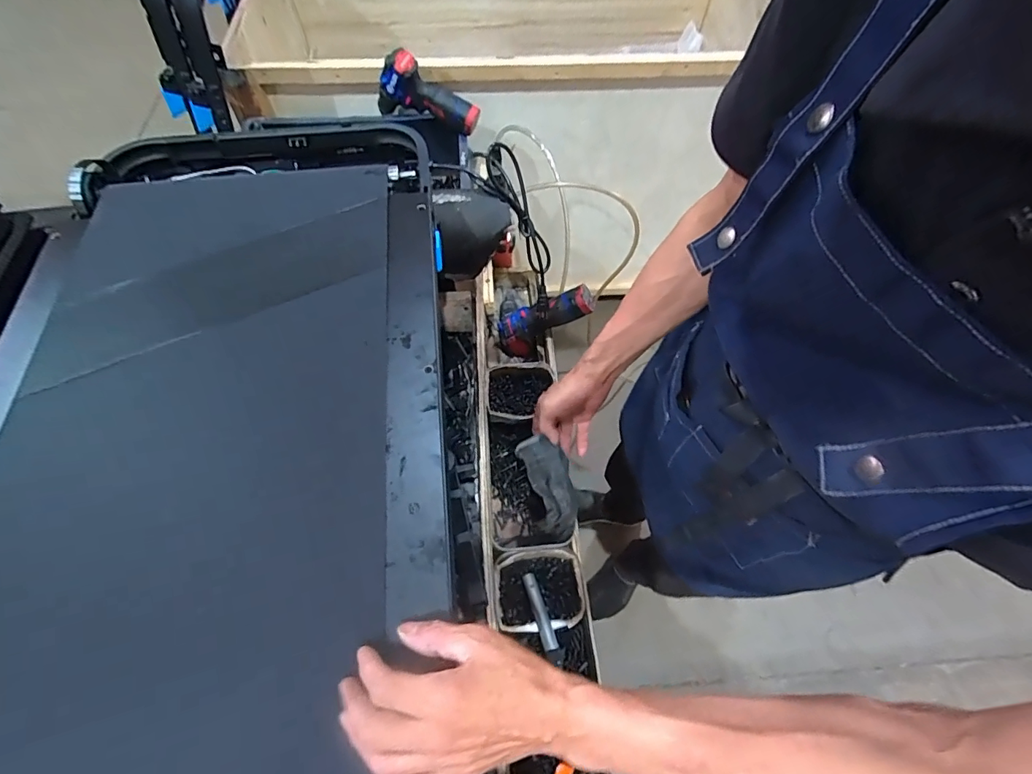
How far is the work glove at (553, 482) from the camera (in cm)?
64.0
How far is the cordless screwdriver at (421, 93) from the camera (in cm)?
97.5
